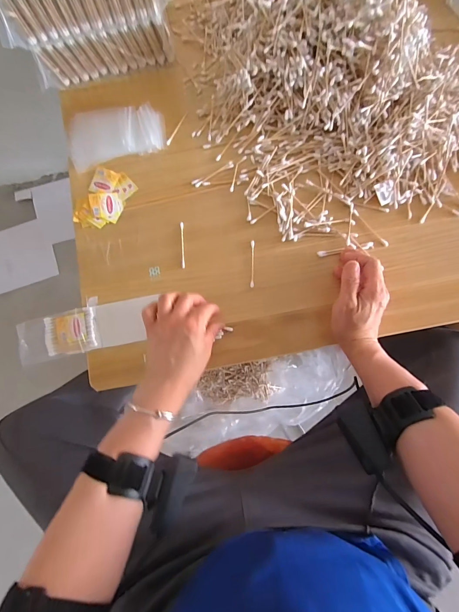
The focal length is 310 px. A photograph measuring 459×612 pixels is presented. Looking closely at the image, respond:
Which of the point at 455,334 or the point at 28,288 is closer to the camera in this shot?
the point at 455,334

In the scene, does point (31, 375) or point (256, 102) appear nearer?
point (256, 102)

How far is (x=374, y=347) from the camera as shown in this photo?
362 mm

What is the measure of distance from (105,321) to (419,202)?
1.640 feet

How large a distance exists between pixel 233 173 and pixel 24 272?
0.90 meters

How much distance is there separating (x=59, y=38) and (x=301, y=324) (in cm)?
54.7

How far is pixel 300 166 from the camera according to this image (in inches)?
18.59

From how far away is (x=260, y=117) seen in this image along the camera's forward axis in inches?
18.79

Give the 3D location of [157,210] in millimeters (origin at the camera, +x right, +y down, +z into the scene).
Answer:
(-112, -149, 476)

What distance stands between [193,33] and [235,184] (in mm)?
290

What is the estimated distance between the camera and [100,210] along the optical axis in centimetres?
47.6

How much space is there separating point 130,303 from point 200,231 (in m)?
0.15

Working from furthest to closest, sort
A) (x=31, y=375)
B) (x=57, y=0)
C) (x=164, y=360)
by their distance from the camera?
(x=31, y=375) > (x=57, y=0) > (x=164, y=360)

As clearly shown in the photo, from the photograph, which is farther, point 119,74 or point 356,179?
point 119,74

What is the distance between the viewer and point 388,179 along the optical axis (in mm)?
452

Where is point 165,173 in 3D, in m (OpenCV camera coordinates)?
(-0.102, -0.211, 0.487)

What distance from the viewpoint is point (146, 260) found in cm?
46.7

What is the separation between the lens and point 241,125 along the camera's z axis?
0.48 m

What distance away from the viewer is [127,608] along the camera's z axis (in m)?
0.34

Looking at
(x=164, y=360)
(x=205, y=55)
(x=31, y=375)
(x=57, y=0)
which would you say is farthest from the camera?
(x=31, y=375)

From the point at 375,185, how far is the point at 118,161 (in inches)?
15.81

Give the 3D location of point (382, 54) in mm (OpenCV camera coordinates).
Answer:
(208, -344, 417)

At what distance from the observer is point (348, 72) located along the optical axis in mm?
448
